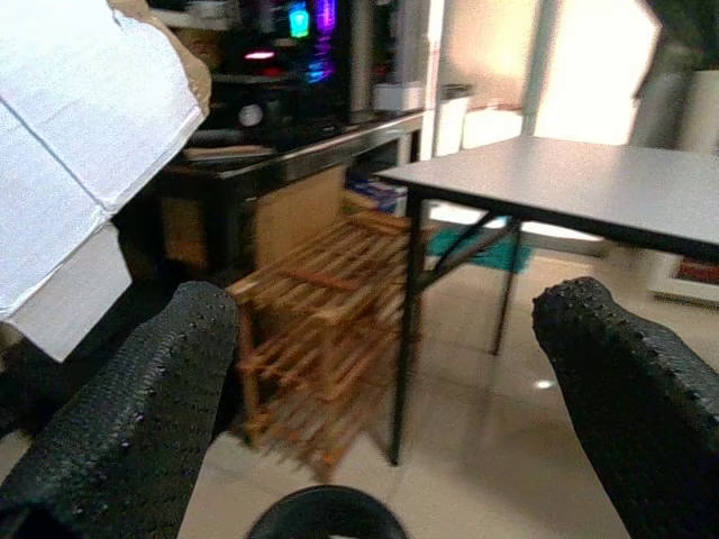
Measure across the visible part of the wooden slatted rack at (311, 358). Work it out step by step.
Actual span: about 55.7 cm
Opposite edges: (305, 466), (320, 231)
Span in the image = sqrt((320 - 305)^2 + (466 - 231)^2) = 235 px
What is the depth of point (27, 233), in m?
0.159
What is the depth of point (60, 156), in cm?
16.6
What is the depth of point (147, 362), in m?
0.067
